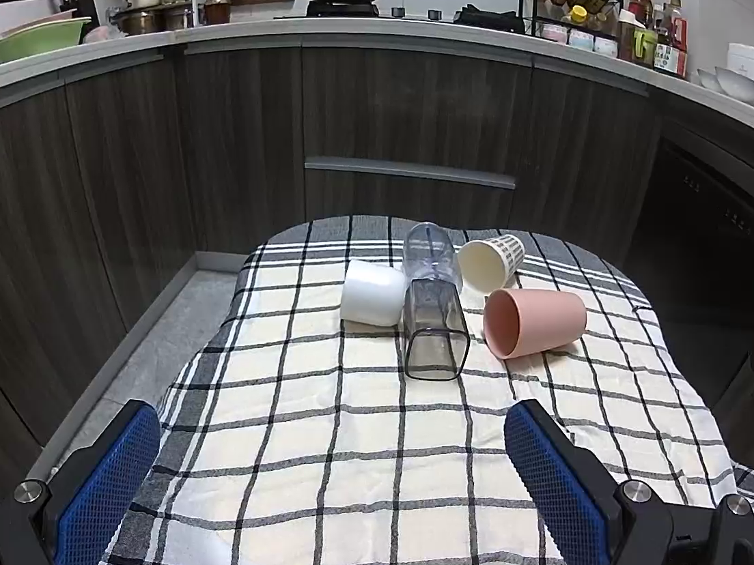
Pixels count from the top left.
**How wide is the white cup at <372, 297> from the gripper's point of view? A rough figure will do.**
6 cm

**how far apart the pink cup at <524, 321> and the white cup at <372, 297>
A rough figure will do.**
16 cm

